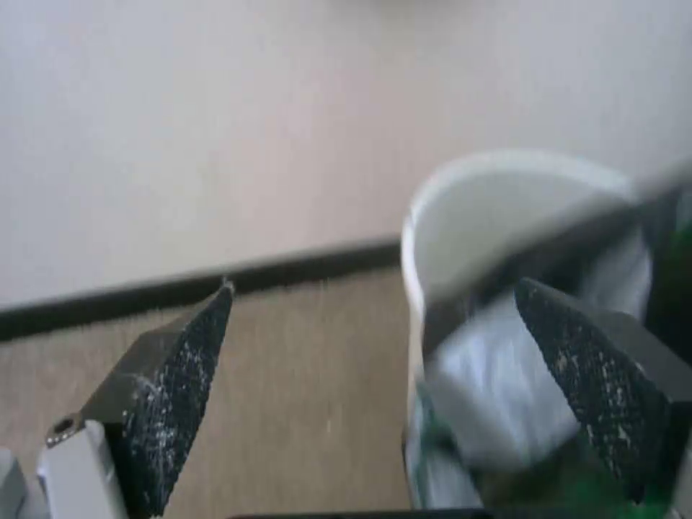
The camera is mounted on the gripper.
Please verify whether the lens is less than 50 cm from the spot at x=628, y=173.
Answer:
no
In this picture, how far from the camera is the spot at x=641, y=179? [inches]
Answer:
26
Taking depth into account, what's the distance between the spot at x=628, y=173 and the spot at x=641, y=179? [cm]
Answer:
4
